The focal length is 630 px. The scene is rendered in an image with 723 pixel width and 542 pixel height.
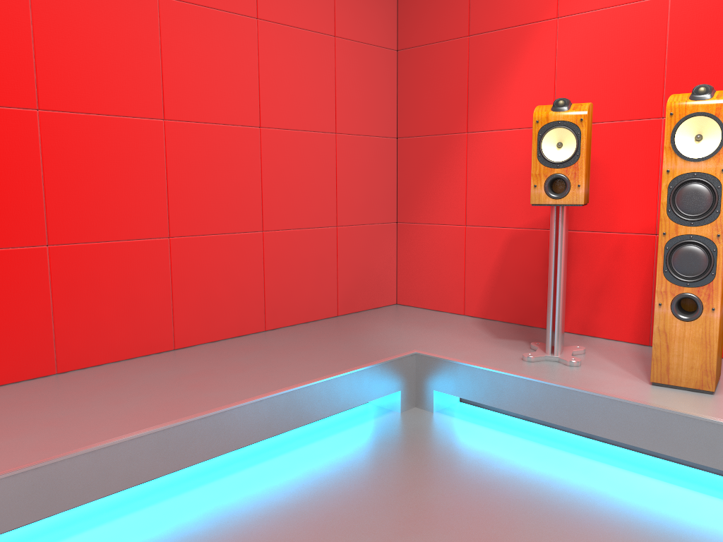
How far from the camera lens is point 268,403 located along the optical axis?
2.16 m

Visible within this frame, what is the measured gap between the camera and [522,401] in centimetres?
238

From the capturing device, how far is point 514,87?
10.3 feet

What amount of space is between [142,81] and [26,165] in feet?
1.91

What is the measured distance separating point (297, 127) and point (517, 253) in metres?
1.29

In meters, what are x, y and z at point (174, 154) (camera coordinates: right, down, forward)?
(-0.80, -0.50, 2.70)

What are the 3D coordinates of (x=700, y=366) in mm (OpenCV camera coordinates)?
(1169, 330, 2161)

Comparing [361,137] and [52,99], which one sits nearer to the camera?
[52,99]

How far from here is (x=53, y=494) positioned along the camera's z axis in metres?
1.67

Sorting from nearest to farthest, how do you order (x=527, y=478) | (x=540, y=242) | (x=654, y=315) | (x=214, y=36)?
(x=527, y=478)
(x=654, y=315)
(x=214, y=36)
(x=540, y=242)

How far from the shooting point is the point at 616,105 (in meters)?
2.80

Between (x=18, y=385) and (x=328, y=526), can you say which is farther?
(x=18, y=385)

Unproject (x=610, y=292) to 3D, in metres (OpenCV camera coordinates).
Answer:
(1.15, 0.10, 2.90)

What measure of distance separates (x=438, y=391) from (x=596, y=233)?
1062 millimetres

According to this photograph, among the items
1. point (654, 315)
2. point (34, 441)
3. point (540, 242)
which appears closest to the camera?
point (34, 441)

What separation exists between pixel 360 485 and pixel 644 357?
53.8 inches

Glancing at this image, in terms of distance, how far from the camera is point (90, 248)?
2473 mm

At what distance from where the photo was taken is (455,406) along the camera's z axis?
2.76 metres

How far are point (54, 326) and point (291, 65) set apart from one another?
1.64 m

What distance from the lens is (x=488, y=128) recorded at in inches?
129

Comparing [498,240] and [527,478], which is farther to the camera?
[498,240]

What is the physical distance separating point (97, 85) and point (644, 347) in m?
2.55

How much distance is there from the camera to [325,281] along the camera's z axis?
11.1 ft
